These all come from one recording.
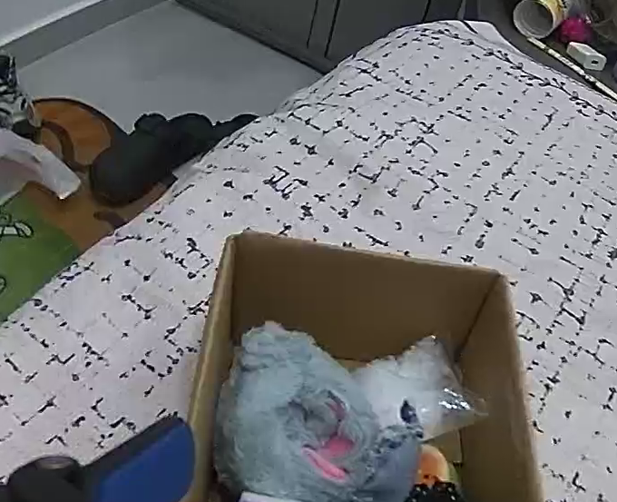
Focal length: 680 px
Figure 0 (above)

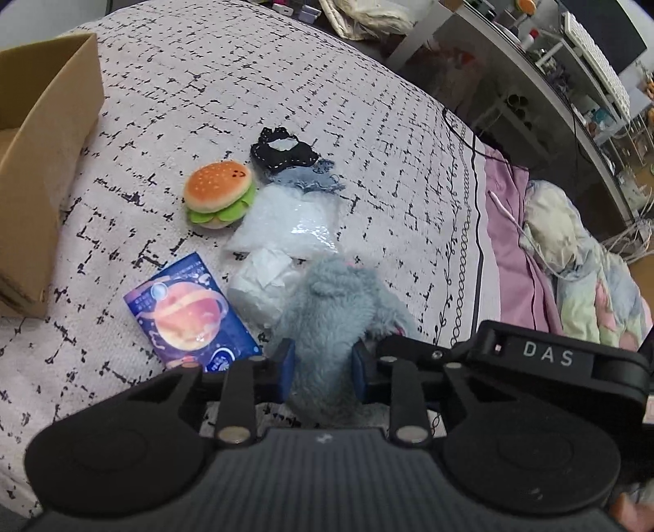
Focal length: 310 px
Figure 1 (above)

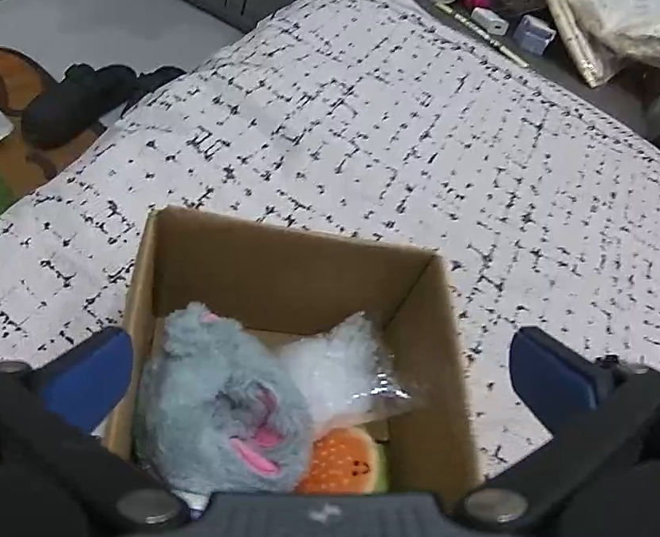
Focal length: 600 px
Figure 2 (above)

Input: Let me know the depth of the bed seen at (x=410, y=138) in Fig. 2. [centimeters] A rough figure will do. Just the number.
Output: 53
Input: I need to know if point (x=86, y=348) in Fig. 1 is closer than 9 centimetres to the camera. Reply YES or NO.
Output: NO
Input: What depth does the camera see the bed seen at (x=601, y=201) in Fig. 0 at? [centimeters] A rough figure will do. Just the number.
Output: 58
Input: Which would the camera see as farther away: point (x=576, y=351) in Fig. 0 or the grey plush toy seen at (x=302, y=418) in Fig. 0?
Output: point (x=576, y=351) in Fig. 0
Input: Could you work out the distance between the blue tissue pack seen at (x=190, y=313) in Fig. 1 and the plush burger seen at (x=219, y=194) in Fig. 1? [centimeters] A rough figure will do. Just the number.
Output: 8
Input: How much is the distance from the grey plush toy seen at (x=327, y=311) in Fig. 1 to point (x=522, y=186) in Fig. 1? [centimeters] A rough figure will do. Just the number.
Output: 57
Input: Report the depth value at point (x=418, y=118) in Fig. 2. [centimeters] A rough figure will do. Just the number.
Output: 55
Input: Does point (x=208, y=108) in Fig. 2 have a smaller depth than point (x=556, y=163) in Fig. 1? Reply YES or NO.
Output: YES
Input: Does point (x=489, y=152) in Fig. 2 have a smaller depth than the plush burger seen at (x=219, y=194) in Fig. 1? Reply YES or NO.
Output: NO
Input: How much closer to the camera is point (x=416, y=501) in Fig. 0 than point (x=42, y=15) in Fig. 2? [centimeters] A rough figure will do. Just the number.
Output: 91
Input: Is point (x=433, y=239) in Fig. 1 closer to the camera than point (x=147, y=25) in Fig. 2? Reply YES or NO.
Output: YES
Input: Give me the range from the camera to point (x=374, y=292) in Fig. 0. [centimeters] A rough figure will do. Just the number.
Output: 38
